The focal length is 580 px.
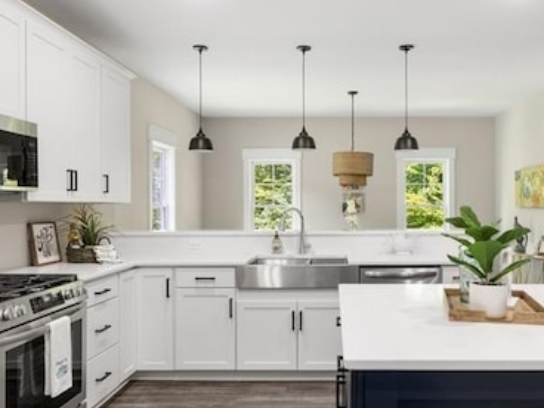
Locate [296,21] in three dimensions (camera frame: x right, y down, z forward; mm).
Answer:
(178, -1271, 4071)

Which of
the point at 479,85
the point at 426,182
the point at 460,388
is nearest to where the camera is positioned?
the point at 460,388

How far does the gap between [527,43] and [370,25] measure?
1.39 meters

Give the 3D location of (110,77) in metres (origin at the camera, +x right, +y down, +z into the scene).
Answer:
(-1.15, -0.91, 4.35)

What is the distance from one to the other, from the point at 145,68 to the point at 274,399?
3338 millimetres

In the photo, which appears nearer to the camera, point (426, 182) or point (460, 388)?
point (460, 388)

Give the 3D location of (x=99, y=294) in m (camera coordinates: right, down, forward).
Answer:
(-1.03, 0.55, 3.61)

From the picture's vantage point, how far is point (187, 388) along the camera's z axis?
4.13 metres

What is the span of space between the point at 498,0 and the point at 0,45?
283cm

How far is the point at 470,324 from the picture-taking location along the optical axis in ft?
6.08

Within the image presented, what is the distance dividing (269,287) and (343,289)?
4.93ft

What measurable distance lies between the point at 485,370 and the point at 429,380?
0.48 feet

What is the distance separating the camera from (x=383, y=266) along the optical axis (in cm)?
409

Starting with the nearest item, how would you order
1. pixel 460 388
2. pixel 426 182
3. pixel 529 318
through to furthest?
1. pixel 460 388
2. pixel 529 318
3. pixel 426 182

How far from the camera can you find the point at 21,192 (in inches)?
128

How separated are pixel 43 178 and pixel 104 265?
0.86 meters

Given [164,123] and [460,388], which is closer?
[460,388]

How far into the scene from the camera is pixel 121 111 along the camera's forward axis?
4573mm

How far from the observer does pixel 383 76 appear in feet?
18.7

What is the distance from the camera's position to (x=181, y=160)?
7351 mm

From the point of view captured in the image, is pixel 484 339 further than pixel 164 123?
No

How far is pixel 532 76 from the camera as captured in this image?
18.4ft

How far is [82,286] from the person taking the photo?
3.23 metres
